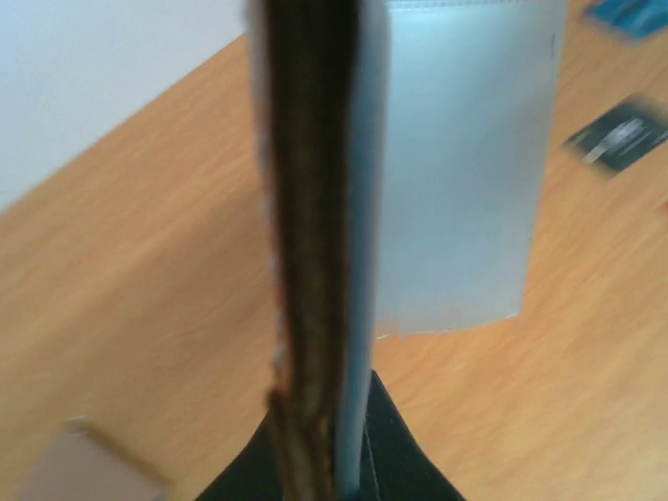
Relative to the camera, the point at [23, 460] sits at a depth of 0.334 m.
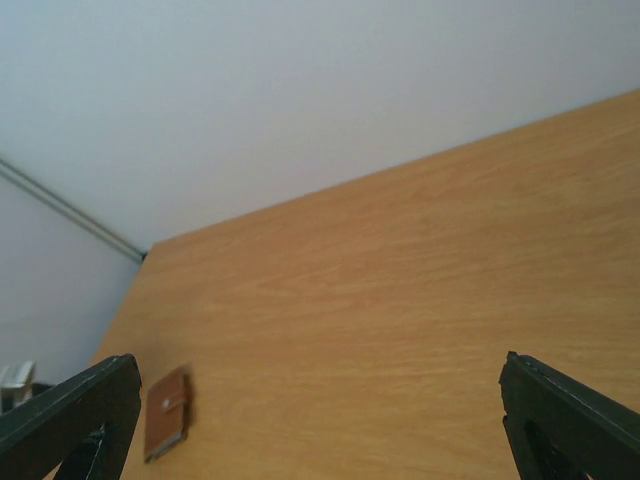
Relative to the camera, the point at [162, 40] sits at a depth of 0.502 m.
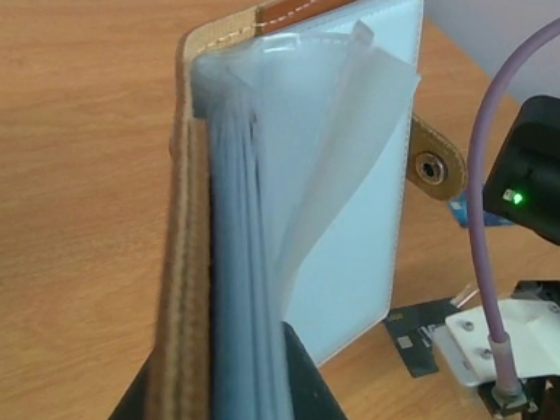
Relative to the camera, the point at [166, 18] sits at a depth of 0.599 m.
